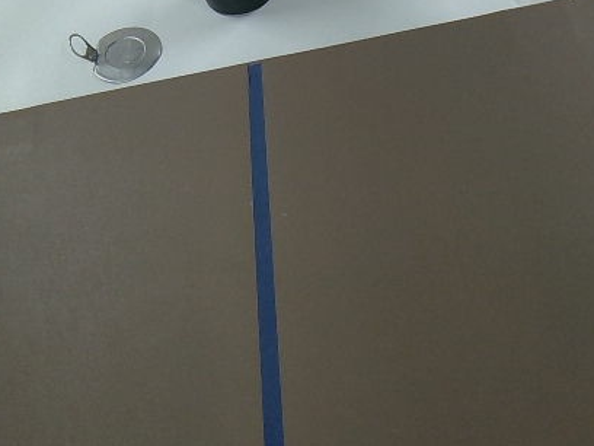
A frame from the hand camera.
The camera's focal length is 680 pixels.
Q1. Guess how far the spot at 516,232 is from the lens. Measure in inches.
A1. Estimated at 14.2 inches.

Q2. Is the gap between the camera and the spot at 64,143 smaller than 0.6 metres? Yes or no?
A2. yes

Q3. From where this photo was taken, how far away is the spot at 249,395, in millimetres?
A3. The camera is 351 millimetres from the spot at 249,395.

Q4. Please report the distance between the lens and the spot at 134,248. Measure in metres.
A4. Depth: 0.411 metres.

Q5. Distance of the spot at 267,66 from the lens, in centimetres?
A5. It's 45.8 centimetres away.

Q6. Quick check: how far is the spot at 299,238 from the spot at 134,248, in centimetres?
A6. The distance is about 10.1 centimetres.

